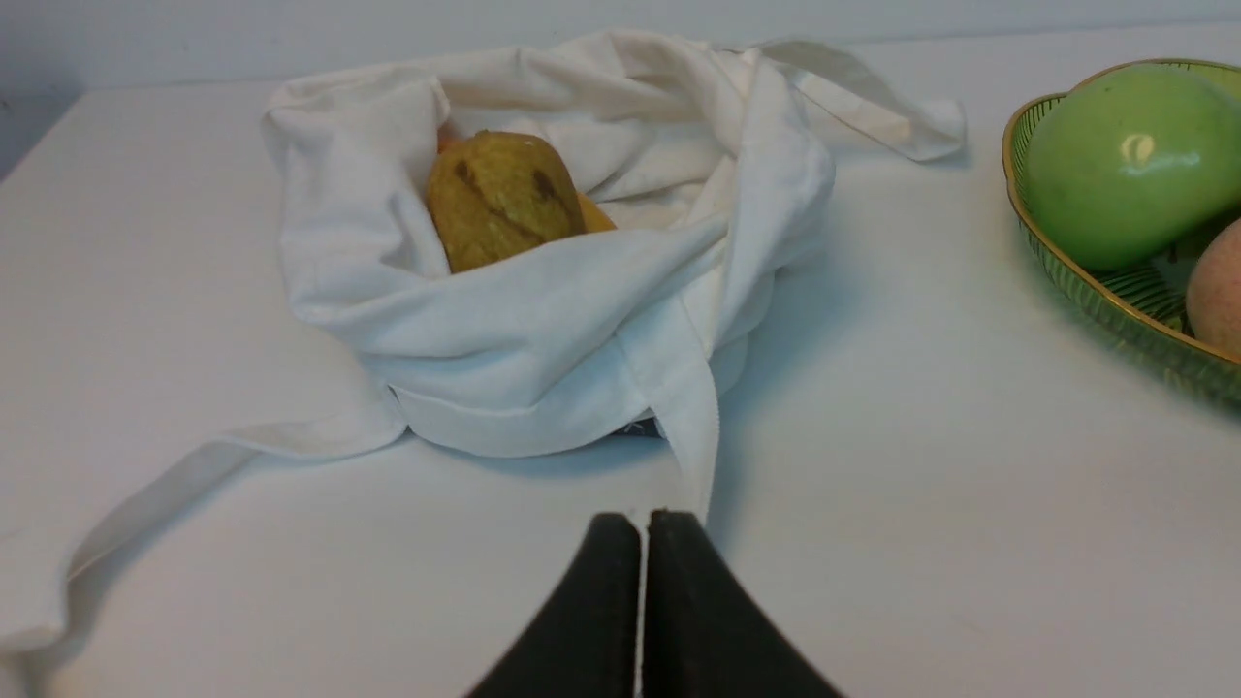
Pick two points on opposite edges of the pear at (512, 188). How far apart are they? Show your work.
True size: about 4.8 cm
Opposite edges: (430, 216), (567, 170)
Apparent size = sqrt((567 - 430)^2 + (216 - 170)^2) = 145 px
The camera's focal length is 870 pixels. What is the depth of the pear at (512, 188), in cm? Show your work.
Distance = focal length * true size / apparent size = 870 * 4.8 / 145 = 28.8 cm
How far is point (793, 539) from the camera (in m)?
0.276
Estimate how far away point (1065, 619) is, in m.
0.253
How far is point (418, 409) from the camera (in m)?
0.288
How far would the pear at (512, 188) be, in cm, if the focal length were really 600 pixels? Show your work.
Distance = focal length * true size / apparent size = 600 * 4.8 / 145 = 19.9 cm
